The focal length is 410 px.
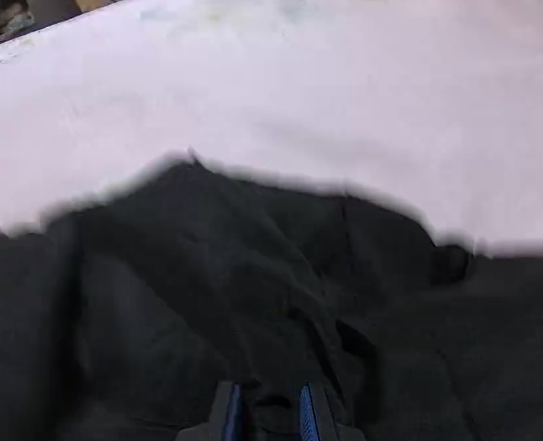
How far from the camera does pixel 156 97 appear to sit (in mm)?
351

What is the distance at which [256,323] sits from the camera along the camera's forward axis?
0.412 ft

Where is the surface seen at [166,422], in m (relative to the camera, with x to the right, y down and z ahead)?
(-0.032, 0.060, 0.109)

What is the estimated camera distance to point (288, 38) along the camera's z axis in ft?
1.316

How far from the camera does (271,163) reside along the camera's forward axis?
24.5 cm

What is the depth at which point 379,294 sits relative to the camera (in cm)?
13.3

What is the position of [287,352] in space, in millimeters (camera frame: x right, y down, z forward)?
(5, 40, 119)

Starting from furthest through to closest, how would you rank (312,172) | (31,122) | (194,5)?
(194,5)
(31,122)
(312,172)

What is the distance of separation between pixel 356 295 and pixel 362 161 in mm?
119

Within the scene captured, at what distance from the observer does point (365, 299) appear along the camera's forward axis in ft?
0.435

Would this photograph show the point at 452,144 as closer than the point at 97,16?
Yes

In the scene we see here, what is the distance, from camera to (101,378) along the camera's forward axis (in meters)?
0.122

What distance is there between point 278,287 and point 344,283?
24 millimetres

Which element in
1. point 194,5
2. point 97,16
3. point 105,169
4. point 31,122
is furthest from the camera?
point 97,16

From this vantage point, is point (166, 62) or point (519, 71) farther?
point (166, 62)

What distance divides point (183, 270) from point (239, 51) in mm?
320

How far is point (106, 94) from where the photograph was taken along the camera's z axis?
0.382 metres

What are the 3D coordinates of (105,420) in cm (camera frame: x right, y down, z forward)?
(-5.4, 6.2, 11.0)

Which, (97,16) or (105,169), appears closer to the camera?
(105,169)

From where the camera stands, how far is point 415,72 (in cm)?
30.9

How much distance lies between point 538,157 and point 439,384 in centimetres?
19.3

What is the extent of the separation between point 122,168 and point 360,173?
6.50 inches

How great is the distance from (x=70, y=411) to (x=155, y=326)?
43 millimetres
